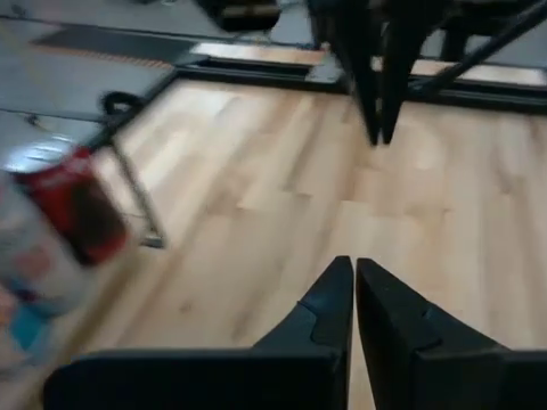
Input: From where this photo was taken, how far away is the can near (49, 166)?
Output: 0.299 metres
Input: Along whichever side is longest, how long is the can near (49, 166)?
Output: 0.124 metres
